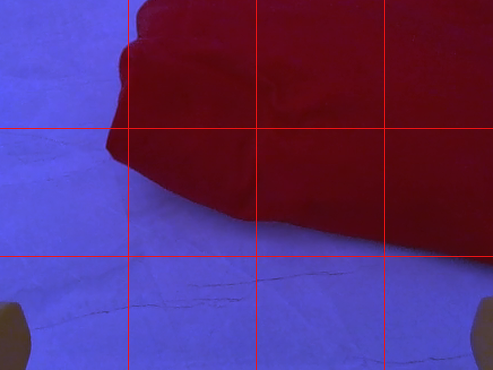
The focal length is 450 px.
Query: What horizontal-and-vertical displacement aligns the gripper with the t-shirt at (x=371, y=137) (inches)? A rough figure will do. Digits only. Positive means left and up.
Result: (-2, +0)
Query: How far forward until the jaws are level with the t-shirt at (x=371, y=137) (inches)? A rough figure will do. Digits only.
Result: 3
